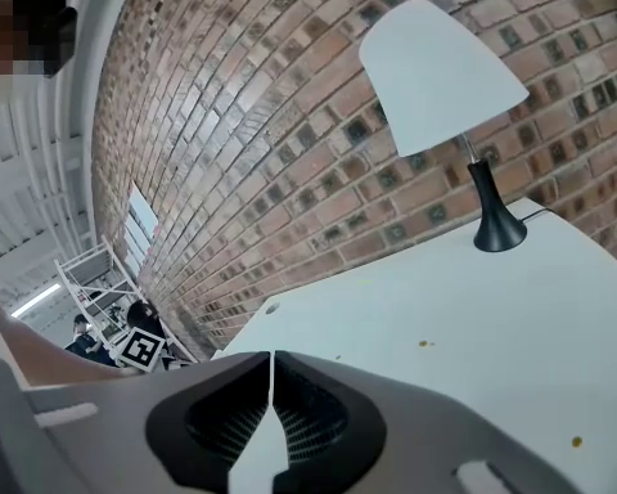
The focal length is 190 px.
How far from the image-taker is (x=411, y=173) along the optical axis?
1.280 ft

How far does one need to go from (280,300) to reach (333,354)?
14.53 inches

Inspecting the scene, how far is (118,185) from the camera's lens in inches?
35.31

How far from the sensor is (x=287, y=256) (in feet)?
2.014

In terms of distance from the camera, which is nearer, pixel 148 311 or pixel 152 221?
pixel 152 221

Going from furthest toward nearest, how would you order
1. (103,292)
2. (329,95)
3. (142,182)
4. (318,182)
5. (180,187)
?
(103,292)
(142,182)
(180,187)
(318,182)
(329,95)

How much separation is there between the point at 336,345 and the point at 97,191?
2.290 m

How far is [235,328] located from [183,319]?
29.75 inches

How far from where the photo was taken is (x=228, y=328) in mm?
1033

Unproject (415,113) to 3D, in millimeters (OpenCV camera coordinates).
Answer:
(139, -165, 211)

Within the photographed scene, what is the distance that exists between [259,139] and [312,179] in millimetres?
184

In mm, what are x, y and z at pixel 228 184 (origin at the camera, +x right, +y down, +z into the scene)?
(-253, -205, 576)

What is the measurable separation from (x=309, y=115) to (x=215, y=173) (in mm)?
357

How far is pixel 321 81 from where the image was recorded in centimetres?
36.3

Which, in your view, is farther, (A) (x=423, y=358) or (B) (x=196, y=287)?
(B) (x=196, y=287)

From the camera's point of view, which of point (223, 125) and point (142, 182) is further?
point (142, 182)

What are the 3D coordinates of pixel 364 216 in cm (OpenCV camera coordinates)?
(13.6, -7.3, 47.1)

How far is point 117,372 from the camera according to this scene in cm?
18.0

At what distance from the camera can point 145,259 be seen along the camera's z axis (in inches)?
45.48

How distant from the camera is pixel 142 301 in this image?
3.292 ft

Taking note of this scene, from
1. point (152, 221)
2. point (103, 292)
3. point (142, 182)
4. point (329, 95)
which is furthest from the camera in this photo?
point (103, 292)

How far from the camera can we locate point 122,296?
1585 millimetres

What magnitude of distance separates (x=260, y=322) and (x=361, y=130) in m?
0.578
